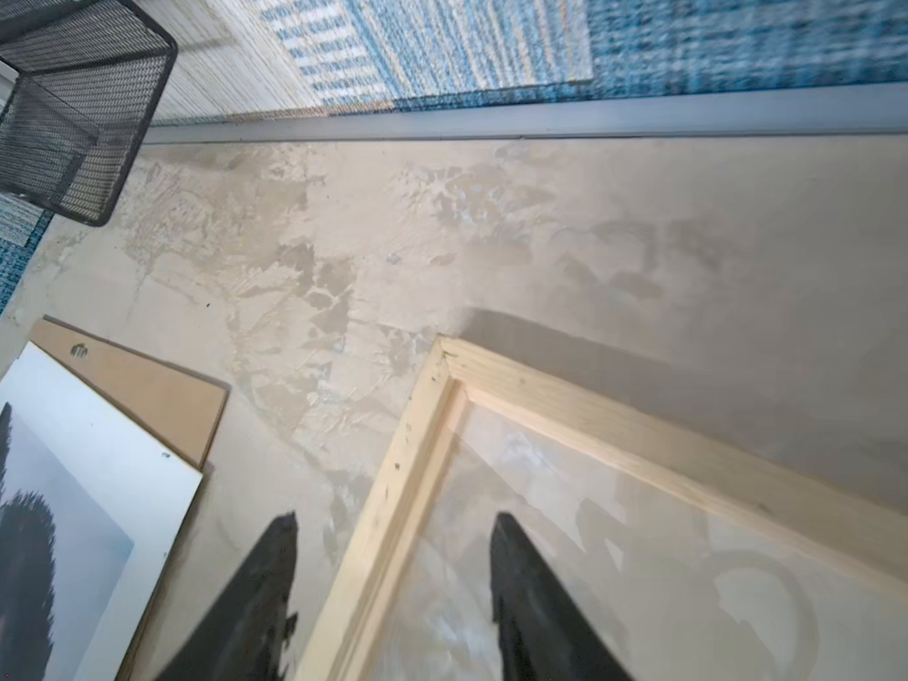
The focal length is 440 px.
1. With a tolerance of 2 inches, is the gripper pointed at the brown backing board @ <879, 557>?
1. Yes
2. No
2.
2. Would the gripper still be short of the brown backing board @ <879, 557> after advancing 1 inch in the direction it points?
1. No
2. Yes
1.
